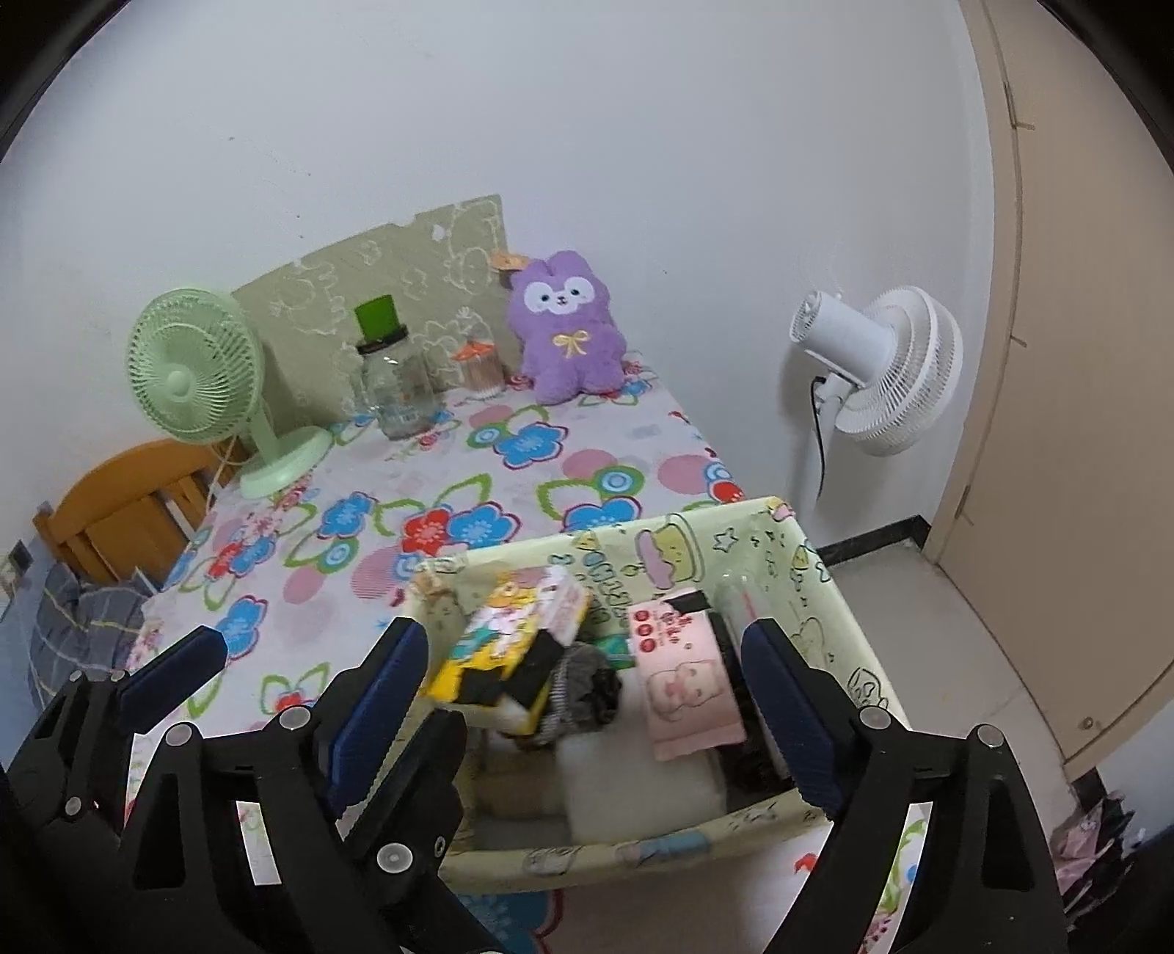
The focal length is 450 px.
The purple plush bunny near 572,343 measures 5 inches across.
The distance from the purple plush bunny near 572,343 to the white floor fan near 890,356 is 18 inches.
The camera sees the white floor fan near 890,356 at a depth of 21 inches.
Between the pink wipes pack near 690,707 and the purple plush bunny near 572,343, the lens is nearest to the pink wipes pack.
